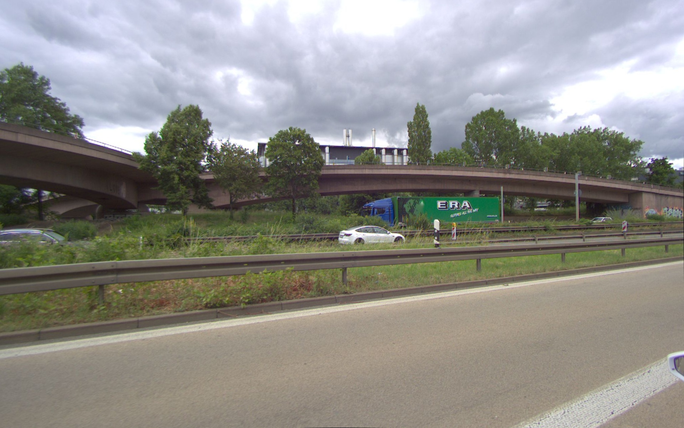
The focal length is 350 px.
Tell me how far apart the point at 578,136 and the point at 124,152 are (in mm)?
83974

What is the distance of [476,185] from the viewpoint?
170ft

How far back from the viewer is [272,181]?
43.6m

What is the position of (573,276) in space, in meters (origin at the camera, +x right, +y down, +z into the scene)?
(5.86, 1.48, 8.98)

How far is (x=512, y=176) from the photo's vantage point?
51.3m

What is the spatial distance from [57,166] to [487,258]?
39981mm

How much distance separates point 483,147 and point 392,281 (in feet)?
225

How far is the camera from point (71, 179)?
3581 cm

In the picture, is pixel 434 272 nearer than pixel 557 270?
Yes

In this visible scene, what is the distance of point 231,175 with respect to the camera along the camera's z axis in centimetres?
4335

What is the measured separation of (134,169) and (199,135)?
13428 millimetres

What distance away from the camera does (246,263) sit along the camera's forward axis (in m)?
5.95

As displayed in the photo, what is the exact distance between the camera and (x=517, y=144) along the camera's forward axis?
68.1 m

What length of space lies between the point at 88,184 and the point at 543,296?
45.3m

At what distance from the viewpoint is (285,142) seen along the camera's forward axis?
40.9m

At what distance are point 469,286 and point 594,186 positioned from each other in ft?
207

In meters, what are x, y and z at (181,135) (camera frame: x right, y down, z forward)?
(-17.92, -8.51, 38.46)

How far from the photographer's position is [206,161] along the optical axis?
138 ft

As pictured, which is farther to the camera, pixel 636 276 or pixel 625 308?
pixel 636 276

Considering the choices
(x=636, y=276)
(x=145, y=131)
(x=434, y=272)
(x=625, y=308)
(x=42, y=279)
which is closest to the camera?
(x=42, y=279)

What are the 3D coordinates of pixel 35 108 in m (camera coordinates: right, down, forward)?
(-38.16, -12.76, 43.23)

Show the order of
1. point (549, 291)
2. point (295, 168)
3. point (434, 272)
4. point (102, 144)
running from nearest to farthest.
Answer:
point (549, 291)
point (434, 272)
point (102, 144)
point (295, 168)

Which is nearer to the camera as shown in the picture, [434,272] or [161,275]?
[161,275]
